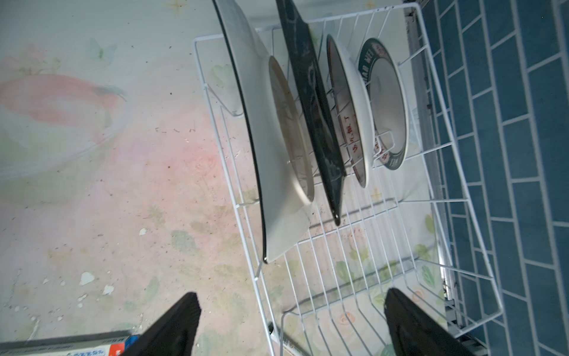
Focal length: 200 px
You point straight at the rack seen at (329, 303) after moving 0.076 m right and 0.256 m down.
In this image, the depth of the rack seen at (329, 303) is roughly 0.367 m.
